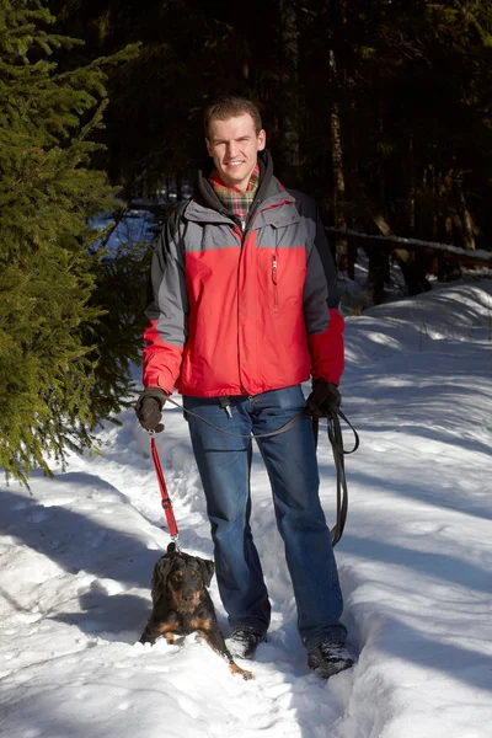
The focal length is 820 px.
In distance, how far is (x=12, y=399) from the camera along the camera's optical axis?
4.04 meters

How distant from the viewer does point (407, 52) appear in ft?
51.0

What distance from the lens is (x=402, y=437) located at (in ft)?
25.3

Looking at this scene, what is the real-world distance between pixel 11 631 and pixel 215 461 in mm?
1596

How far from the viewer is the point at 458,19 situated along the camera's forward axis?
14.7 metres

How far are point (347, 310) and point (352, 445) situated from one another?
10.8m

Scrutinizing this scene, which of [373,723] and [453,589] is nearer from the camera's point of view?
[373,723]

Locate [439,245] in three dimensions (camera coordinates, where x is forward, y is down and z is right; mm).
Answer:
(15461, -2331, 3653)

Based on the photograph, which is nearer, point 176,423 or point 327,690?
point 327,690

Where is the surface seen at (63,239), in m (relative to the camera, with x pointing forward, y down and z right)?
(4.87, -0.77, -1.08)

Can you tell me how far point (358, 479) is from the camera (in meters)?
6.32

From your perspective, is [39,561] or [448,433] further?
[448,433]

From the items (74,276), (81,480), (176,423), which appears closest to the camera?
(74,276)

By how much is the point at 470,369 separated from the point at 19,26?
8.11m

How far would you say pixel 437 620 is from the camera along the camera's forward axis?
3.76 metres

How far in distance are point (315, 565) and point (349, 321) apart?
38.1 feet

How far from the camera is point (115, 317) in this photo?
17.2ft

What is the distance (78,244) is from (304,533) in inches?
87.2

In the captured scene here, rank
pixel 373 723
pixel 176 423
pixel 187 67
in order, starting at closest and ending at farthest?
pixel 373 723
pixel 176 423
pixel 187 67

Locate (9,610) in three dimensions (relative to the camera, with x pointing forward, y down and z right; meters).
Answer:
(4.79, 1.41, -1.38)

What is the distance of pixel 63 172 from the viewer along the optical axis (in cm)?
416

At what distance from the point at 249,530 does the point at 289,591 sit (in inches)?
35.6

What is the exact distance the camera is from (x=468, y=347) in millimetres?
13211
